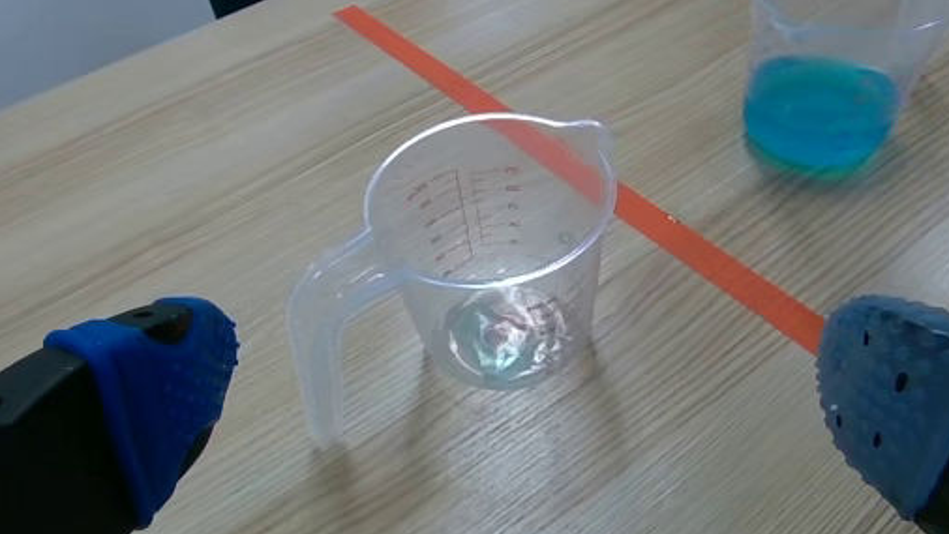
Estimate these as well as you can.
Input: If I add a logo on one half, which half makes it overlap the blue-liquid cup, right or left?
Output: right
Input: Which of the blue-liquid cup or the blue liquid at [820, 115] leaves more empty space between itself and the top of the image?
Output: the blue liquid
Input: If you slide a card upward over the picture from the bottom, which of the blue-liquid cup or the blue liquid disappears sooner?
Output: the blue liquid
